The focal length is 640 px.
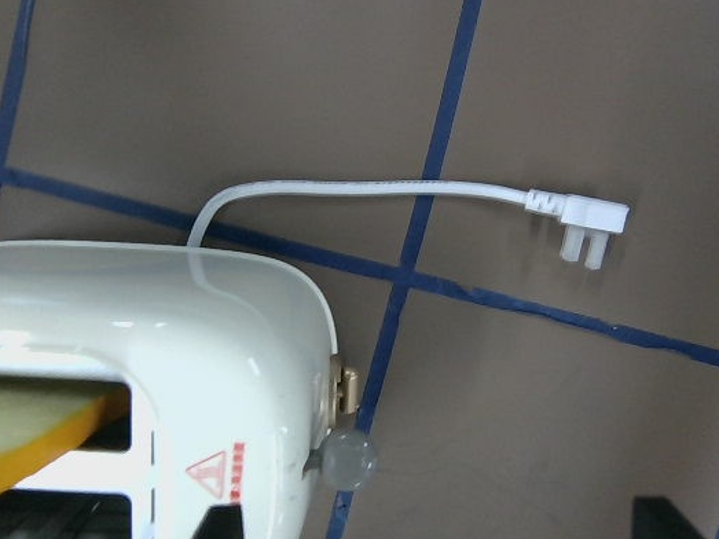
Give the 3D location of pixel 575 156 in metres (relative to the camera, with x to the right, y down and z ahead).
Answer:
(0.129, -0.068, 0.379)

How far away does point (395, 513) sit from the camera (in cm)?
40.9

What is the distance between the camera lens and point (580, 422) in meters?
0.398

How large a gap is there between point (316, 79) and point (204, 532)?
0.992ft

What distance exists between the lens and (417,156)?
1.262 feet

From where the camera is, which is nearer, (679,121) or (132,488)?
(132,488)

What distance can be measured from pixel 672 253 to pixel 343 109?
21.9 centimetres

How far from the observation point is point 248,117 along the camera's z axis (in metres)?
0.387

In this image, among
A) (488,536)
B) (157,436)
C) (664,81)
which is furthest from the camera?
(488,536)

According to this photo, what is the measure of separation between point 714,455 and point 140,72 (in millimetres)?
427

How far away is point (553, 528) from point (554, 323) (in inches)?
5.34

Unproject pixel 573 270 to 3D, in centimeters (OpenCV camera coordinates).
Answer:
(13.1, 0.0, 38.7)

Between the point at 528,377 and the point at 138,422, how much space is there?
24.6cm

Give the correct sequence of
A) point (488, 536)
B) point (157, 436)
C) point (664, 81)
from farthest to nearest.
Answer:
point (488, 536) → point (664, 81) → point (157, 436)

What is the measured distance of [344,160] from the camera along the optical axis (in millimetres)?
387

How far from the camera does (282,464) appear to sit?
0.249 meters

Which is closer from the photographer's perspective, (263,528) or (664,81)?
(263,528)

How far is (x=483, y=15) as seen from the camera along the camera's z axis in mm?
374

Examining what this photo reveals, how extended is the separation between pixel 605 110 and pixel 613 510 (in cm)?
25.3

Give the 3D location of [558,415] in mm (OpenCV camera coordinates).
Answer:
(126, 93, 399)

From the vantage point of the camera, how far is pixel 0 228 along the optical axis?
400 millimetres

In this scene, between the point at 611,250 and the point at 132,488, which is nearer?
the point at 132,488

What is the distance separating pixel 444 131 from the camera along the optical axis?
0.382 meters
